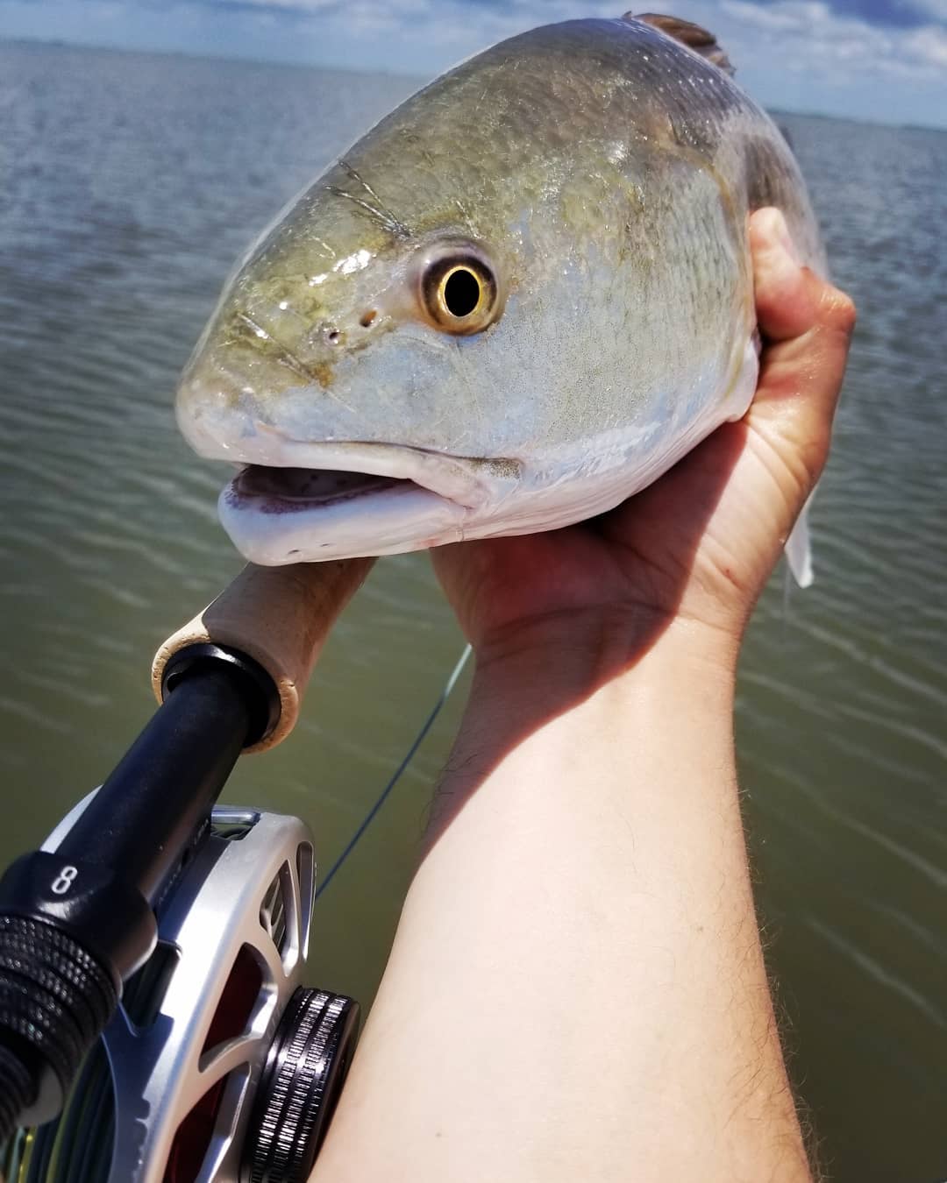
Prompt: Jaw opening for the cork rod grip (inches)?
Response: 1.1

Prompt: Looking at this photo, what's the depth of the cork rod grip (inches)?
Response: 13.5

